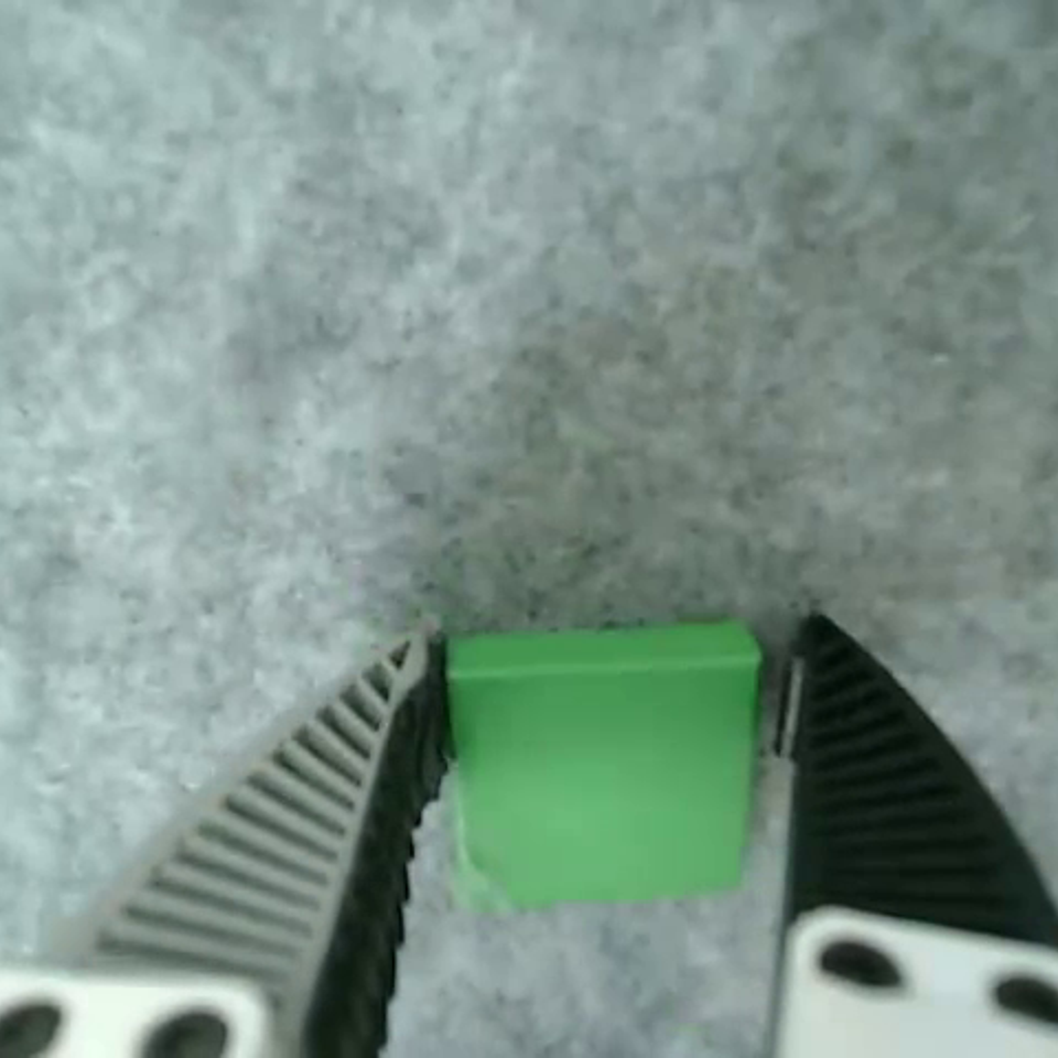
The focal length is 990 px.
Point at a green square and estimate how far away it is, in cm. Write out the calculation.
Location: (602, 743)
Edges: (457, 773), (752, 758)
Span in pixels = √((752 − 457)² + (773 − 758)²) = 295 px
Actual span ≈ 3.5 cm
Depth = focal length × actual span ÷ span in pixels = 990 × 3.5 ÷ 295 = 11.7 cm
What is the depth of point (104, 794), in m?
0.127
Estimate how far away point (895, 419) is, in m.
0.108
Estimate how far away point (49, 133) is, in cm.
9.3
